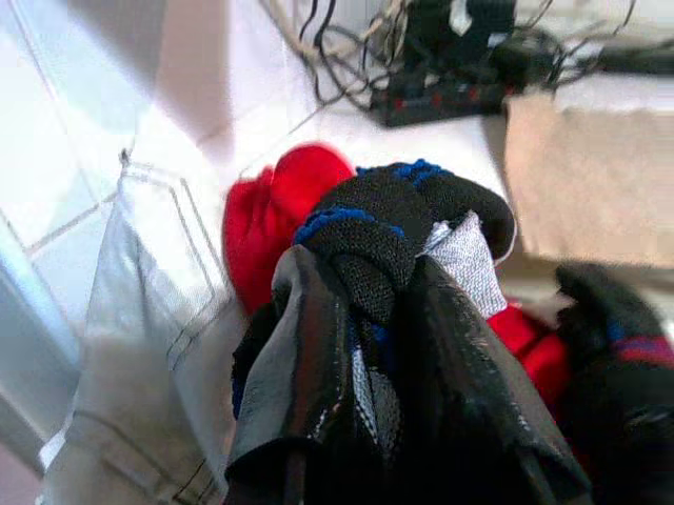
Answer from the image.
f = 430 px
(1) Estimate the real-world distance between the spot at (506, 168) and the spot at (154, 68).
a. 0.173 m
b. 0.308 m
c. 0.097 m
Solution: b
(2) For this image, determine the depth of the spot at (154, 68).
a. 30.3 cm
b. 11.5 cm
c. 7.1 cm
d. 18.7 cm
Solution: a
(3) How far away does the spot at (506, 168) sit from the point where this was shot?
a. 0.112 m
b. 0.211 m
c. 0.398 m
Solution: c
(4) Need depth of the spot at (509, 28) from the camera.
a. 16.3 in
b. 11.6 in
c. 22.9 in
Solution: c
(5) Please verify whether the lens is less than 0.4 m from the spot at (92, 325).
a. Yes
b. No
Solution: a
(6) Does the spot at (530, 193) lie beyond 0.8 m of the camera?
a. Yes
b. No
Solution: b
